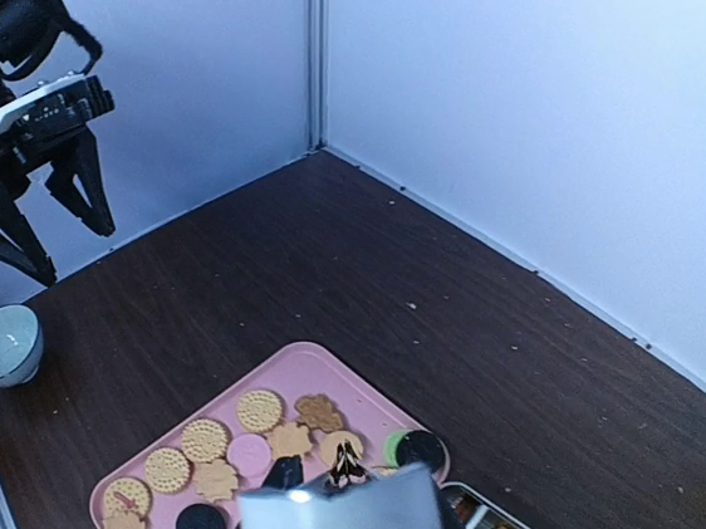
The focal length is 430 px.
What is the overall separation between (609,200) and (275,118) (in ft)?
1.865

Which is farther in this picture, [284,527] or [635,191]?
[635,191]

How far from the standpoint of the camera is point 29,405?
38.0 centimetres

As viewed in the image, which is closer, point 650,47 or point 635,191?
point 650,47

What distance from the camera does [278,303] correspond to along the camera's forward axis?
52.2 centimetres

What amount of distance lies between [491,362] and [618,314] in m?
0.233

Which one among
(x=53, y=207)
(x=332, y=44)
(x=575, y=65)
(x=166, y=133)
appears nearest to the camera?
(x=575, y=65)

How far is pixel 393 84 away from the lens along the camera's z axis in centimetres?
63.9

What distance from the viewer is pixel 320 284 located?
55.0 centimetres

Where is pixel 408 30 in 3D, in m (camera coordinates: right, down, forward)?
(0.085, -0.345, 0.564)

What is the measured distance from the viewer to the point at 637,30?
0.345 metres

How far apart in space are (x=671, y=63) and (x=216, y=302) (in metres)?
0.609

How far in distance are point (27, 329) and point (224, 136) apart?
1.440 ft

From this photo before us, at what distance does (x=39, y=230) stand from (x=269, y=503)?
59.9cm

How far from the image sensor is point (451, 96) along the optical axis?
0.576 m

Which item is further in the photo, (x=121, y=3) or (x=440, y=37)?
(x=440, y=37)

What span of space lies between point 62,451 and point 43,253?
0.877 feet

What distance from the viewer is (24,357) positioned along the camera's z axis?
0.396m

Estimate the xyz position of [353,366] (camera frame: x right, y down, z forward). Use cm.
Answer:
(0.1, 11.3, 46.4)

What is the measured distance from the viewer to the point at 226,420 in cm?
40.3

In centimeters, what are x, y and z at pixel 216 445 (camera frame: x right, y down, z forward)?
(-13.1, 17.6, 37.4)

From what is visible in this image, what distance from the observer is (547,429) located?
0.412m

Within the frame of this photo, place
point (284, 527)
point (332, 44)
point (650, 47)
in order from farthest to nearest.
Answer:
point (332, 44) → point (650, 47) → point (284, 527)
